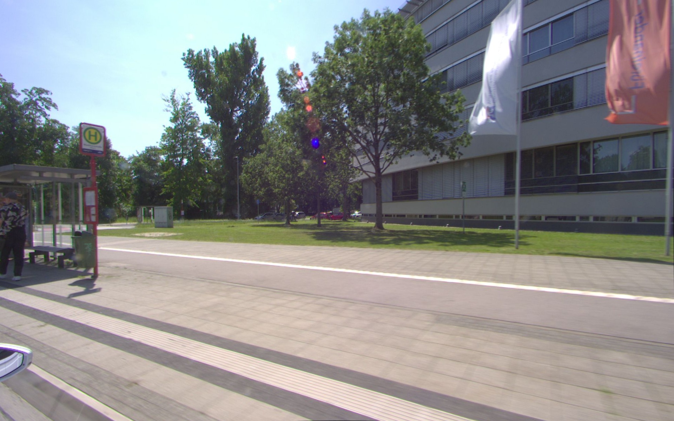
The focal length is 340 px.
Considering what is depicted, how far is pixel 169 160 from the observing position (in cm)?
5922

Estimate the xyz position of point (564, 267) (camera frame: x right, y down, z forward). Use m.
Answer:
(4.68, 1.00, 7.12)

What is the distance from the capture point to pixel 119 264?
28.7 feet

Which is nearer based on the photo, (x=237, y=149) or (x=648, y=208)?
(x=648, y=208)

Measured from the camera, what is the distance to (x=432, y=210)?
27.9 meters

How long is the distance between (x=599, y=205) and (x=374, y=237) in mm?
12574

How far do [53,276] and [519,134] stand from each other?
12.1m

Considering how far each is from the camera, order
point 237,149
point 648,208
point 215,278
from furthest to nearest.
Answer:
point 237,149 > point 648,208 > point 215,278

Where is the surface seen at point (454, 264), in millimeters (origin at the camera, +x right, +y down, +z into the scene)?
(2627, 1022, 7721)

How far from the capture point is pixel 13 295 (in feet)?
18.9

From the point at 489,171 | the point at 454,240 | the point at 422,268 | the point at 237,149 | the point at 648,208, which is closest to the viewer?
the point at 422,268

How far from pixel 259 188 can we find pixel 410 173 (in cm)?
1418

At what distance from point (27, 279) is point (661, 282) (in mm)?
11854

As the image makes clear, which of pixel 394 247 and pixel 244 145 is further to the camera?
pixel 244 145

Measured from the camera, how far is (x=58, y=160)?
51576mm

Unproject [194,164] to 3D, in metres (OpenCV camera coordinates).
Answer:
(-24.04, -8.45, 58.10)

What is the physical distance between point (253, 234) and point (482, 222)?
51.1 feet

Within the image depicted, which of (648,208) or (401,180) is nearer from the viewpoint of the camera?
(648,208)

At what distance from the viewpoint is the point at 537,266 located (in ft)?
23.8

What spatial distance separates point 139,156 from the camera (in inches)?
2592

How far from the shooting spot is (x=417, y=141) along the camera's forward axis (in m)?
17.3

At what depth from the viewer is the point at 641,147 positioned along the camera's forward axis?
1677 centimetres

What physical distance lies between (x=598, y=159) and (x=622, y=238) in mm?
5783
